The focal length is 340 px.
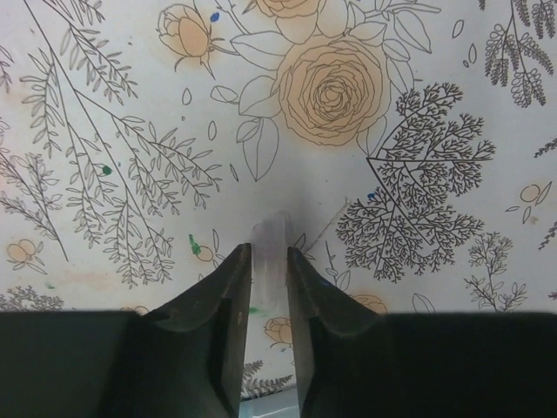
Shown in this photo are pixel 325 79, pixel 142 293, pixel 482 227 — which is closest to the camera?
pixel 325 79

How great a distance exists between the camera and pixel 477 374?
0.099 ft

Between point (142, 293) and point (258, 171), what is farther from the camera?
point (142, 293)

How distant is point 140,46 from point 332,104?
7.3 cm

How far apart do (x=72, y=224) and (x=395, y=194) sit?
5.67 inches

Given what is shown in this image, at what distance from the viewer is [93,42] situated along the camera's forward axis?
0.404 ft

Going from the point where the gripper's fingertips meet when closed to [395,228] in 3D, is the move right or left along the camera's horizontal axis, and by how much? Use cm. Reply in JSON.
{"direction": "right", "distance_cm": 5.5}

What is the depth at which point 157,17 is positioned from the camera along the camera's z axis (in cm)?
11.9

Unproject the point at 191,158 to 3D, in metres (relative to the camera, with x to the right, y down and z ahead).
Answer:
(-0.033, -0.022, 0.139)

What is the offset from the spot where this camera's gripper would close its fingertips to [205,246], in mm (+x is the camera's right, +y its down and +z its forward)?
(-29, -3, 7)

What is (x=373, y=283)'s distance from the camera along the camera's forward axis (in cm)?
15.9

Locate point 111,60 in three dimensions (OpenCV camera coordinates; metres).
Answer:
(-0.059, -0.056, 0.125)

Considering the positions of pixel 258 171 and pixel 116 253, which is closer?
pixel 258 171

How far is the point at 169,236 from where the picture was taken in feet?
0.510

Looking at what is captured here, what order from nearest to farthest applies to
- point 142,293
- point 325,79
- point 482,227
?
point 325,79 → point 482,227 → point 142,293

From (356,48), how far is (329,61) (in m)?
0.010

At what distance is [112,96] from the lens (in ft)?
0.429

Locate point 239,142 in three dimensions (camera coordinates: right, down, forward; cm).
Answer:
(-1.3, -2.8, 13.5)

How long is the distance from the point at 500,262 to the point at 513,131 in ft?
0.193

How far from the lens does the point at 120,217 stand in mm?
153

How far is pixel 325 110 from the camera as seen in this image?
0.420ft

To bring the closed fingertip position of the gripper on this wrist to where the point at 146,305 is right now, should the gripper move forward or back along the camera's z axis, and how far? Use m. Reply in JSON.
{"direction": "forward", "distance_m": 0.024}

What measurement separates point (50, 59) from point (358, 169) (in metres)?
0.125

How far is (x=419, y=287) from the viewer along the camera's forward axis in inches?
6.22

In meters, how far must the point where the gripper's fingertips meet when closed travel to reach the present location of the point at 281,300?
0.031

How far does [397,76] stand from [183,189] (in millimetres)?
94

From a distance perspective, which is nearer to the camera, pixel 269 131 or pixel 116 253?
pixel 269 131
